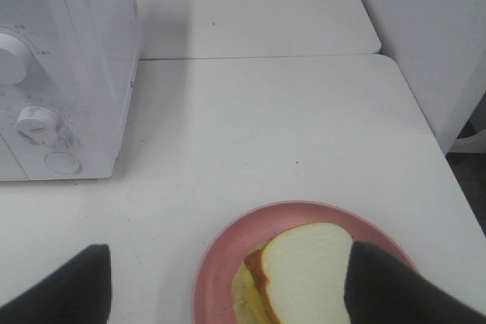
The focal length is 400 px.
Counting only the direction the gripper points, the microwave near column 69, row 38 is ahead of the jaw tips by 0.252m.
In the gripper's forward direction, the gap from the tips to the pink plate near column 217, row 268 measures 0.226m.
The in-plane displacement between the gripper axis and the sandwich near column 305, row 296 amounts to 0.066m to the right and 0.143m down.
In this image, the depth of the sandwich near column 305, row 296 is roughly 0.329m.
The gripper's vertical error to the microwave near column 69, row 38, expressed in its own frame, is 0.052m up.
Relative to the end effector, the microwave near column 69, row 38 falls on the left.
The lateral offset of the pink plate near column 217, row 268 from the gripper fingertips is 0.007m to the left.
